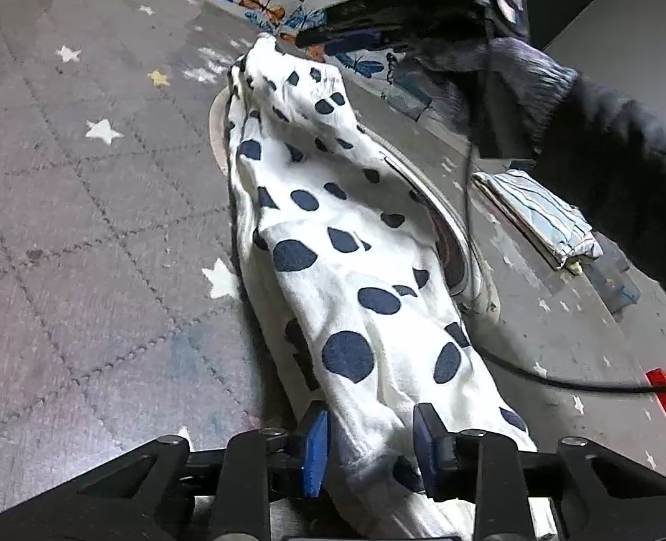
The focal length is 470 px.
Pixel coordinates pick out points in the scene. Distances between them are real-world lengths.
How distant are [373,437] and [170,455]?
87 millimetres

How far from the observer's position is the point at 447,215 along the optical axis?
0.50 meters

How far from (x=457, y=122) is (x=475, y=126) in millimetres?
19

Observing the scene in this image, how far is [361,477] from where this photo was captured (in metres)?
0.15

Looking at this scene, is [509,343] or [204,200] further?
[509,343]

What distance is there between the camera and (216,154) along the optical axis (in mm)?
296

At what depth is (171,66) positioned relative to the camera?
1.137 ft

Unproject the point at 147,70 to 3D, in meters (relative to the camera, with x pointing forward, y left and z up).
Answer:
(0.319, 0.147, 0.157)

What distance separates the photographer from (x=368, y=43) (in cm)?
35.3

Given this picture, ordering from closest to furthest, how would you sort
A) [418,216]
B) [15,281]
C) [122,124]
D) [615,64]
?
[15,281] < [122,124] < [418,216] < [615,64]

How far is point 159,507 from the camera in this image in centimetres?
6.8

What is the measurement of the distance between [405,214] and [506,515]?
1.024 feet

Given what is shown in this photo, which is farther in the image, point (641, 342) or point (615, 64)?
point (615, 64)

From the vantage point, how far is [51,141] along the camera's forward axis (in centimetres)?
20.6

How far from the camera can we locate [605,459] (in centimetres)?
7.9

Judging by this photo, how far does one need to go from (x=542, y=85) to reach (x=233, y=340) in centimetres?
25.4

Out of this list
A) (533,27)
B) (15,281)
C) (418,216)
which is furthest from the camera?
(533,27)

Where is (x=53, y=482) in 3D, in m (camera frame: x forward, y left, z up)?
(0.111, 0.086, -0.062)

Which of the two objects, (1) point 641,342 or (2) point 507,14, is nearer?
(2) point 507,14

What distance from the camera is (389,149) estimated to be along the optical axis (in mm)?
524

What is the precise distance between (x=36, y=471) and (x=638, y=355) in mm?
2216

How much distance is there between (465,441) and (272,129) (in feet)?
0.95

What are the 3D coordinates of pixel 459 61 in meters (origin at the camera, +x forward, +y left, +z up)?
(0.300, -0.087, 0.151)
